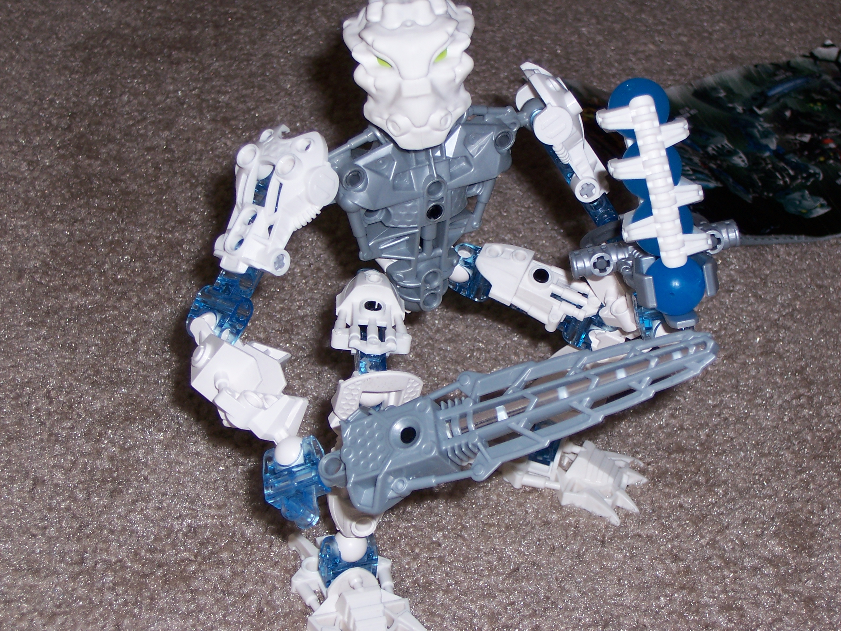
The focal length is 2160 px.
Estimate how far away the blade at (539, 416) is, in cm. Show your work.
Endpoints: (323, 479), (714, 341)
Physical size ≈ 11.4 cm
Size in the image = √((714 − 323)² + (479 − 341)²) = 415 px
Depth = focal length × physical size ÷ size in the image = 2160 × 11.4 ÷ 415 = 59.3 cm
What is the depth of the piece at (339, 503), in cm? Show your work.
Endpoints: (394, 370), (342, 534)
Physical size ≈ 4.9 cm
Size in the image = √((394 − 342)² + (534 − 370)²) = 172 px
Depth = focal length × physical size ÷ size in the image = 2160 × 4.9 ÷ 172 = 61.5 cm
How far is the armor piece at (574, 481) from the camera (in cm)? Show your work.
Endpoints: (505, 462), (638, 511)
Physical size ≈ 4.3 cm
Size in the image = √((638 − 505)² + (511 − 462)²) = 142 px
Depth = focal length × physical size ÷ size in the image = 2160 × 4.3 ÷ 142 = 65.4 cm
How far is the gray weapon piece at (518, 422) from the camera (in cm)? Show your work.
Endpoints: (320, 478), (714, 340)
Physical size ≈ 11.4 cm
Size in the image = √((714 − 320)² + (478 − 340)²) = 417 px
Depth = focal length × physical size ÷ size in the image = 2160 × 11.4 ÷ 417 = 59.1 cm
